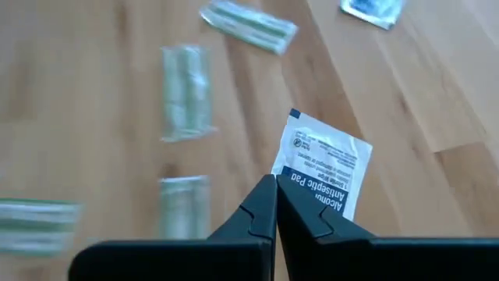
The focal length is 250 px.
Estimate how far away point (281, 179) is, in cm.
9.9
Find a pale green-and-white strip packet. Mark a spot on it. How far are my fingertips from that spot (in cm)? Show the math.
Where the fingertips would meet: at (279, 184), depth ≈ 10.9 cm
Pale green-and-white strip packet: at (185, 81), depth ≈ 22.5 cm
Ahead = object depth - fingertip depth = 22.5 - 10.9 = 11.6 cm
Right of the fingertips ≈ -7.2 cm
Down from the fingertips ≈ -7.1 cm
Straight-line distance = √(ahead² + right² + down²) = √(11.6² + (-7.2)² + (-7.1)²) = 15.4 cm
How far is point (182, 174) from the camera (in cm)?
19.7
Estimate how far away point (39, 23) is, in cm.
26.5
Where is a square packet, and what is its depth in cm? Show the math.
Position in the image: (323, 156)
Edges: (280, 144), (361, 182)
Apparent size = √((361 - 280)² + (182 - 144)²) = 89 px
Actual size ≈ 6.6 cm
Depth = focal length × actual size / apparent size = 250 × 6.6 / 89 = 18.5 cm
